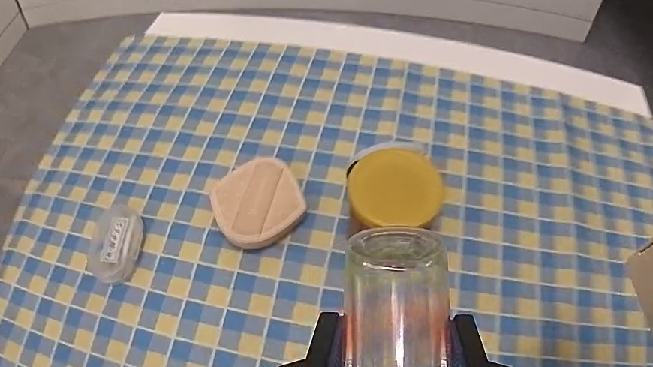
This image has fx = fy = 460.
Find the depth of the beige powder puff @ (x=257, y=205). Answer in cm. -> 29.8 cm
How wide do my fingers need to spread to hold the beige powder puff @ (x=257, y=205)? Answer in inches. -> 2.5 in
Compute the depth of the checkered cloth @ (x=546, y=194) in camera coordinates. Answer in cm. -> 35.0 cm
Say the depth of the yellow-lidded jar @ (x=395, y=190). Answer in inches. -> 10.4 in
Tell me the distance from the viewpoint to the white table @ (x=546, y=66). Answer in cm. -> 43.7 cm
